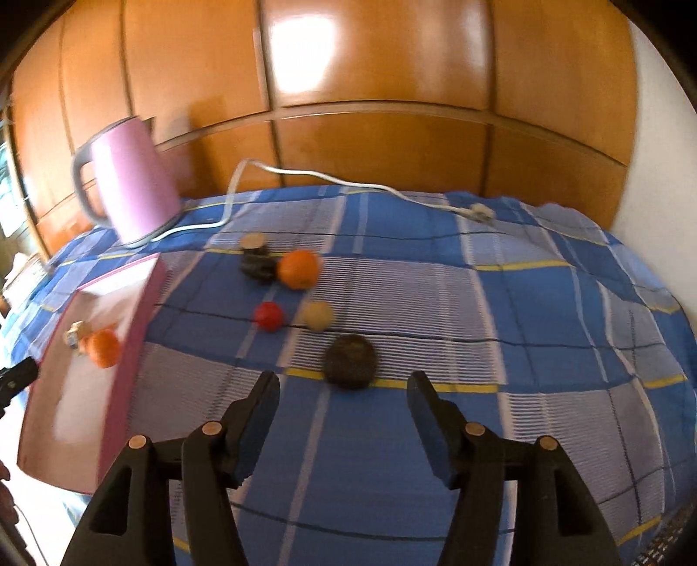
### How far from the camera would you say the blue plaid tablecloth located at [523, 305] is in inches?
9.2 inches.

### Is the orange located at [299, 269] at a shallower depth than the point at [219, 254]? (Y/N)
Y.

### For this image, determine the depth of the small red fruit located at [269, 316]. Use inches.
8.7 inches.

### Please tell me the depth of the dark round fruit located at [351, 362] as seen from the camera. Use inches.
7.0 inches.

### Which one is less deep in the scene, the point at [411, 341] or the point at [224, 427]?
The point at [224, 427].

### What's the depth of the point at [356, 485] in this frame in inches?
5.3 inches.

